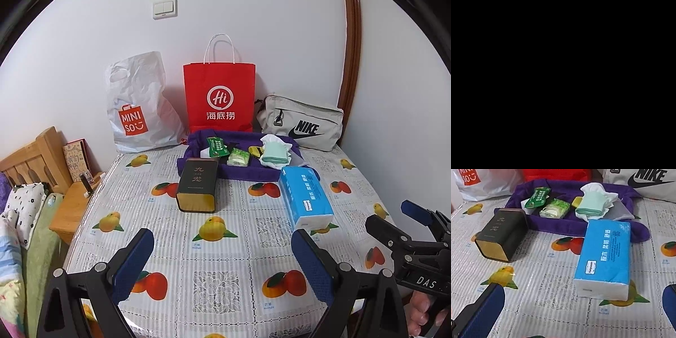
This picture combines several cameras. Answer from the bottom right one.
The camera sees the blue tissue pack at column 604, row 255 at a depth of 313 mm.
The breadth of the blue tissue pack at column 604, row 255 is about 87 mm.
